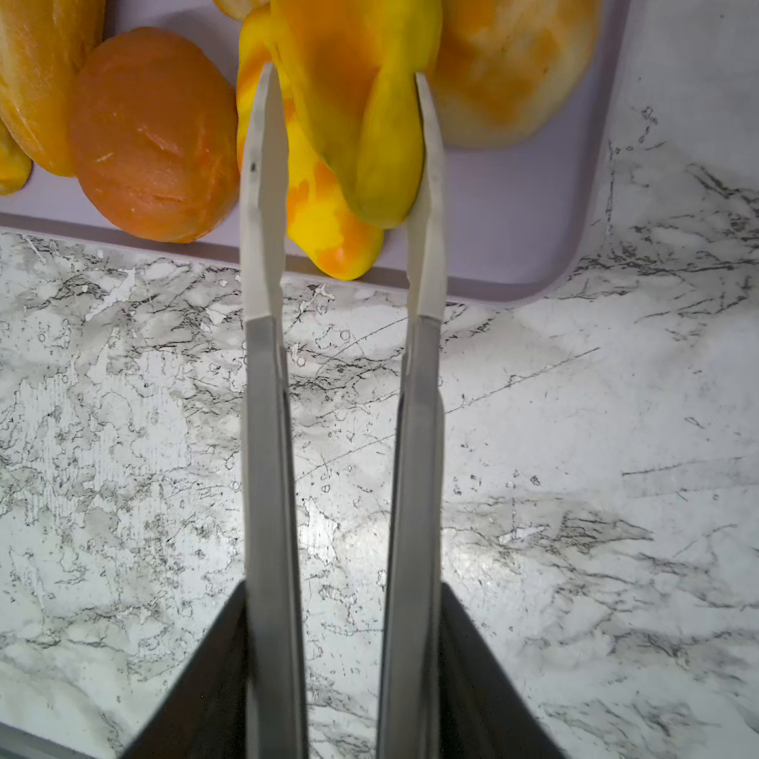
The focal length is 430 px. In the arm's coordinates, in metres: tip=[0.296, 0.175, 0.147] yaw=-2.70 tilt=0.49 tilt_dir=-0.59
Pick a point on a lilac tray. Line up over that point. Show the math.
Lilac tray: pixel (515, 229)
Where the gripper would land: (343, 607)
Error right in the picture ≈ 0.050 m
Error up in the picture ≈ 0.105 m
Picture right, in the arm's axes = (cos(yaw), sin(yaw)) = (cos(-2.70), sin(-2.70)) = (-0.904, -0.427)
Picture up, in the arm's axes = (-sin(yaw), cos(yaw)) = (0.427, -0.904)
Move = error right · picture right + error up · picture up = 0.050 · (-0.904, -0.427) + 0.105 · (0.427, -0.904) = (0.000, -0.116) m
New position = tip + move = (0.296, 0.175) + (0.000, -0.116) = (0.296, 0.059) m
Length of the move = √(0.000² + (-0.116)²) = 0.116 m
Lined up before moving (within 0.02 m)? 0.116 ≥ 0.02, so no
